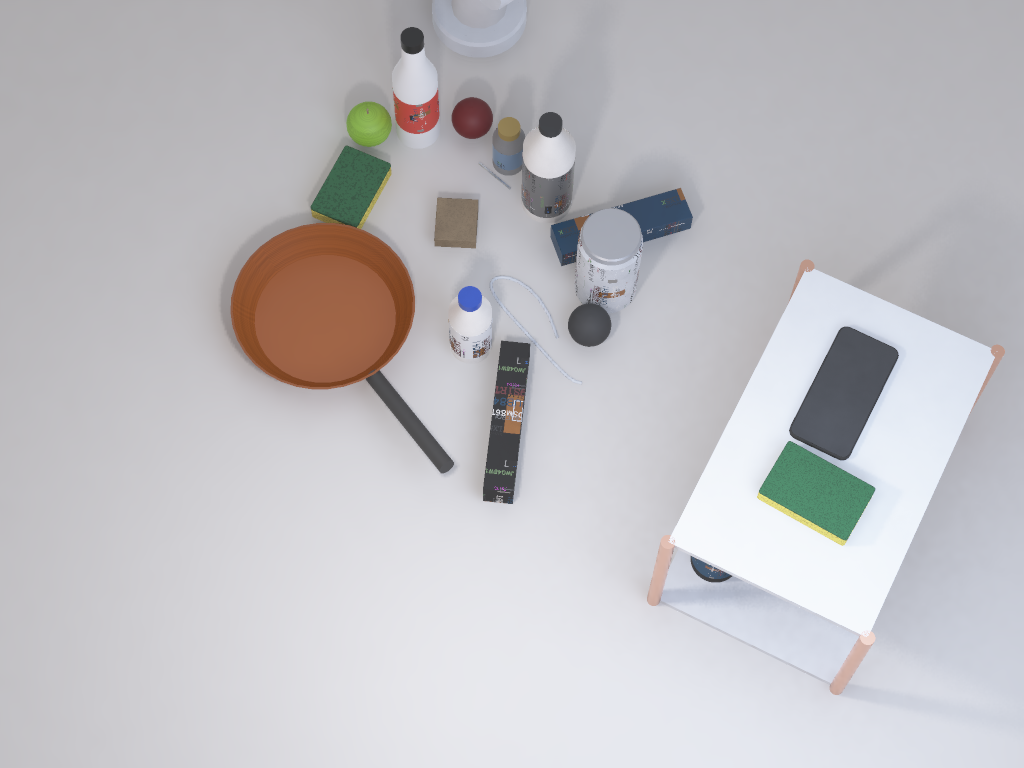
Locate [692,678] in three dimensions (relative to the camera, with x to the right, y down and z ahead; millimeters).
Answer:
(221, 361, 2464)

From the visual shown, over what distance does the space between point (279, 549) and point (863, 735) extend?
75.6cm

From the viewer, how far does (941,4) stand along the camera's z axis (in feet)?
9.362

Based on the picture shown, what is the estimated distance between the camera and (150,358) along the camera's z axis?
8.615 feet

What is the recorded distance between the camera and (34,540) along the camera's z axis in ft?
8.287

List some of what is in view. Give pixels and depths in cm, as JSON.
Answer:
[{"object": "box", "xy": [506, 422], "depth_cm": 254.7}]

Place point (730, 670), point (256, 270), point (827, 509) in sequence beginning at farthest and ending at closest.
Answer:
1. point (256, 270)
2. point (730, 670)
3. point (827, 509)

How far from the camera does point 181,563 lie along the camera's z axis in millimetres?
2516

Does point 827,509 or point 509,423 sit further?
point 509,423

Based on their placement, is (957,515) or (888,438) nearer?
(888,438)

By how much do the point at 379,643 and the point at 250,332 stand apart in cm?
45.1

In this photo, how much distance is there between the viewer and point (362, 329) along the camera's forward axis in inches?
103.96

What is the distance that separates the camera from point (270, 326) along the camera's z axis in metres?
2.641

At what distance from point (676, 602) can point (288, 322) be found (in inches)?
24.75

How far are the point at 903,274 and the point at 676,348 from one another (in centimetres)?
32.6

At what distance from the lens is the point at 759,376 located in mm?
2380

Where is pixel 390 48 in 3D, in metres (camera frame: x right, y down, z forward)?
(-0.170, -0.471, 2.816)

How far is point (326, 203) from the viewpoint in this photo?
105.81 inches
